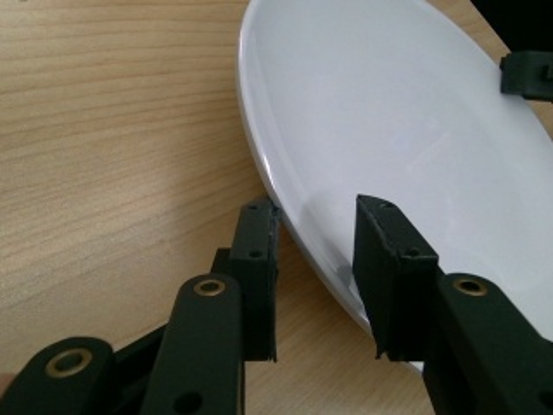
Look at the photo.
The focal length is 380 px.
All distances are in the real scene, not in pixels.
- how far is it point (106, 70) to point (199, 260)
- 0.081 m
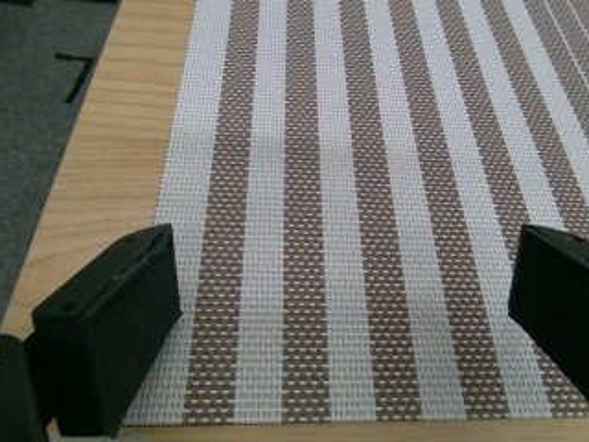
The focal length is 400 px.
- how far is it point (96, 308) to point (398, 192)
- 0.092 m
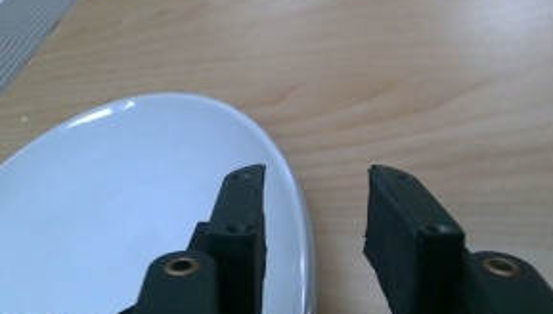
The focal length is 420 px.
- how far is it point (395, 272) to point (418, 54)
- 0.151 m
